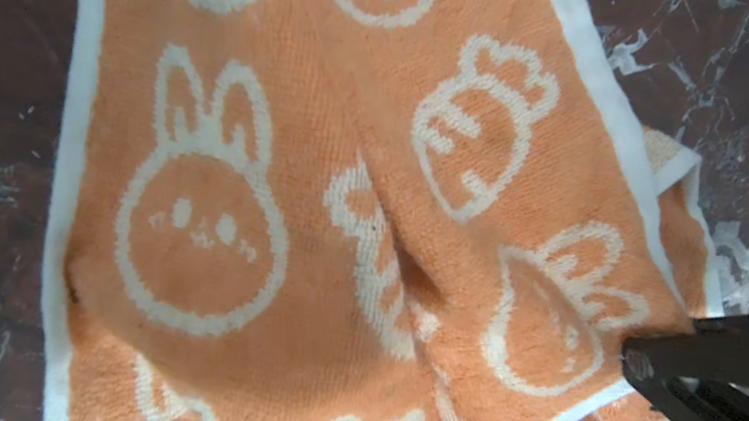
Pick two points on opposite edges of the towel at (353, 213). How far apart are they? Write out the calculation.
Actual size ≈ 20.8 cm
Edge pixels: (49, 213), (699, 213)
Size in pixels = 699 − 49 = 650 px
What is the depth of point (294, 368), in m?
0.132
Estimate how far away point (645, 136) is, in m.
0.176
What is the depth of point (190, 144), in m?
0.130
